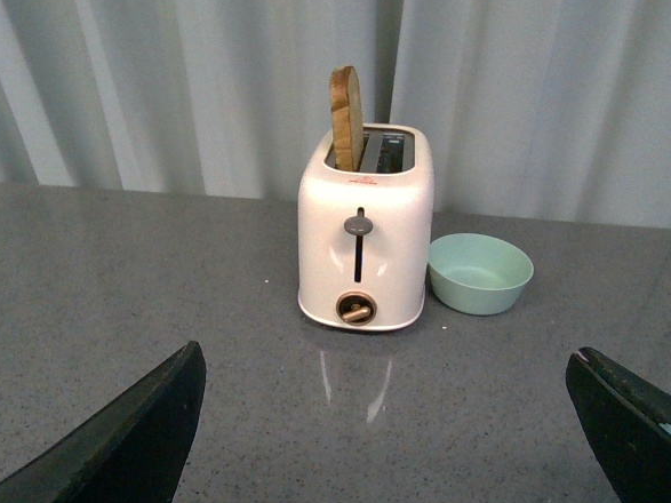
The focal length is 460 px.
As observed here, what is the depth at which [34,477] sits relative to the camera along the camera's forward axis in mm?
62

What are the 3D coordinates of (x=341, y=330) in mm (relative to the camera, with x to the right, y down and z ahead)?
(6, 84, 481)

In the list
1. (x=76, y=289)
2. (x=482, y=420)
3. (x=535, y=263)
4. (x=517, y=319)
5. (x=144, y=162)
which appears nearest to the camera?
(x=482, y=420)

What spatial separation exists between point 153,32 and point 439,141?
43.8 centimetres

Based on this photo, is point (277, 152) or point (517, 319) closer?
point (517, 319)

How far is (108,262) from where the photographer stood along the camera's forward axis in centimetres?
60.0

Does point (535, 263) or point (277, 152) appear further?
point (277, 152)

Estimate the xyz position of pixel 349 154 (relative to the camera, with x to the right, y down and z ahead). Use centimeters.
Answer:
(1.4, -9.4, 44.9)

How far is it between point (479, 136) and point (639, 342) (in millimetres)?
344

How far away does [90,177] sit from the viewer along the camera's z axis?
0.81 meters

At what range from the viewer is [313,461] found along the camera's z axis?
0.34 m

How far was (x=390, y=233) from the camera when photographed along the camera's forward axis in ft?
1.31

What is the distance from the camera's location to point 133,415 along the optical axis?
7.4 centimetres

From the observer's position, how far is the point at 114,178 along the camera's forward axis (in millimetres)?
804

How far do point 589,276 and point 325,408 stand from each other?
1.309ft

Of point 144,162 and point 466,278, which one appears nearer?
point 466,278

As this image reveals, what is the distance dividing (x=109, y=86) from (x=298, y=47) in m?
0.29

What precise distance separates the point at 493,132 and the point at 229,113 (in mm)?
389

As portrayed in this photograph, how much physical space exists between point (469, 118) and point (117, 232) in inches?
21.23

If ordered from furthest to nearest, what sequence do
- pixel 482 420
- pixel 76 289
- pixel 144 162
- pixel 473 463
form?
pixel 144 162
pixel 76 289
pixel 482 420
pixel 473 463

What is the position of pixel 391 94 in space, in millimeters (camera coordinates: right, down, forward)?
(80, -223, 653)

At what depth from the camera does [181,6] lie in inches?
24.23

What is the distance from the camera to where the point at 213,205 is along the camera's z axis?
76.7cm
